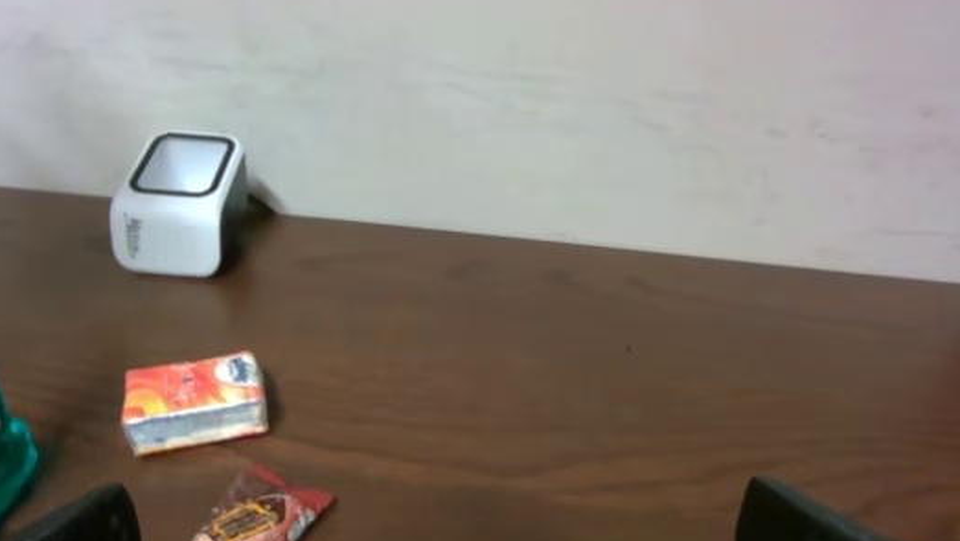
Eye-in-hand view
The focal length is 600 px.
Point to the small orange box. Return JSON.

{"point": [194, 402]}

